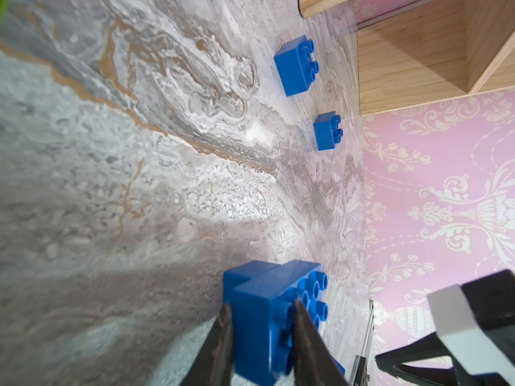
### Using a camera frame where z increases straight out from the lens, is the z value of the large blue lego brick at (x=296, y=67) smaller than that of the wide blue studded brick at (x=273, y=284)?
No.

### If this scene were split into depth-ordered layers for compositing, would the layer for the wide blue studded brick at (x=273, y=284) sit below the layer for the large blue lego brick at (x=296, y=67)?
No.

